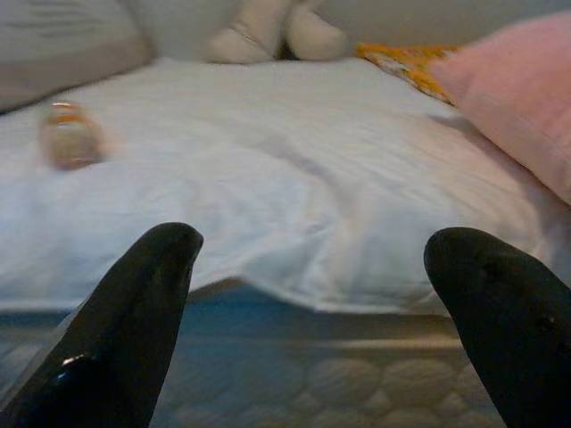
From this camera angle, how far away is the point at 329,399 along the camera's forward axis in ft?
1.026

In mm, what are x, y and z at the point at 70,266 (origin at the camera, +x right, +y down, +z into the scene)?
(-170, 44, 291)

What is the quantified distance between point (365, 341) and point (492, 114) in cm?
27.6

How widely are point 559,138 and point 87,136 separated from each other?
1.480 ft

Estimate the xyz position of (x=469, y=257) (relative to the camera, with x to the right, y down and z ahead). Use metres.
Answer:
(0.042, 0.011, 0.082)

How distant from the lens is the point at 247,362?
297 millimetres

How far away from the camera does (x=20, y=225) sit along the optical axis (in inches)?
12.68

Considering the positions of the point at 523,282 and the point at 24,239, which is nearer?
the point at 523,282

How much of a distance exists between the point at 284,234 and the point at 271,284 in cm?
4.6

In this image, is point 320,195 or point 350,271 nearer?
point 350,271

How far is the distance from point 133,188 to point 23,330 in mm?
147

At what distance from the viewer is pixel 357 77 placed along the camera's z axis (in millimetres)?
892

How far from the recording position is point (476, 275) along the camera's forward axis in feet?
0.261

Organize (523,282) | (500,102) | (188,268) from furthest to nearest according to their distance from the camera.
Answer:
(500,102) > (188,268) > (523,282)

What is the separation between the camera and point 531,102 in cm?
31.9

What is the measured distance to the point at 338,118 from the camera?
55.5cm

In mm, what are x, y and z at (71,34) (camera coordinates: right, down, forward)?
(-488, -407, 839)

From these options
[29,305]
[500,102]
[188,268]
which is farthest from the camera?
[500,102]

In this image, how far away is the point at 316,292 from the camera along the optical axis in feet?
0.906

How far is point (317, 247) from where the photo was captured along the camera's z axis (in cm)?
29.2

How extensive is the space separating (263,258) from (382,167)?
0.176 m

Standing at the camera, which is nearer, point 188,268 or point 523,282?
point 523,282

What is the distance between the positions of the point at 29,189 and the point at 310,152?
29.3 centimetres
